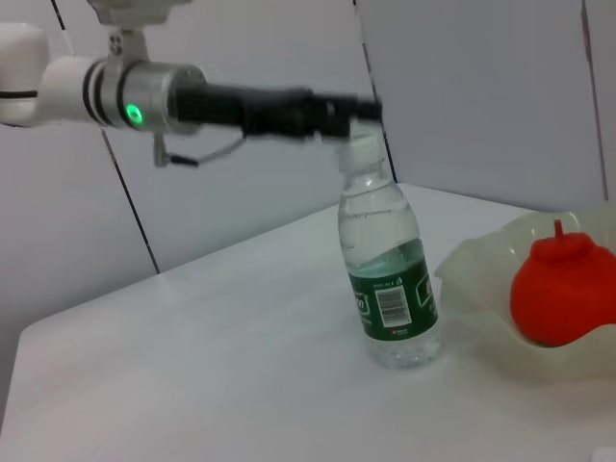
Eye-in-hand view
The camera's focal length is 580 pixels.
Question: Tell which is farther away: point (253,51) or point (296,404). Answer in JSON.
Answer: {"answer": "point (253,51)"}

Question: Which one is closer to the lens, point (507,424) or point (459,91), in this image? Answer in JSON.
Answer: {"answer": "point (507,424)"}

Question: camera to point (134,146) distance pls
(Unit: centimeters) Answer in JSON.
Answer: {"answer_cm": 79.8}

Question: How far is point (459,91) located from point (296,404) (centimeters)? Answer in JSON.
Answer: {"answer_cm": 46.2}

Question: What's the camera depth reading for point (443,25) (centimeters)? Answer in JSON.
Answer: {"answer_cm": 71.3}

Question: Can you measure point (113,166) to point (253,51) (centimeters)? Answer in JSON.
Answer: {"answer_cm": 25.2}

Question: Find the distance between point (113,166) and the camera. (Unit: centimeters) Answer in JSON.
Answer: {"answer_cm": 79.6}

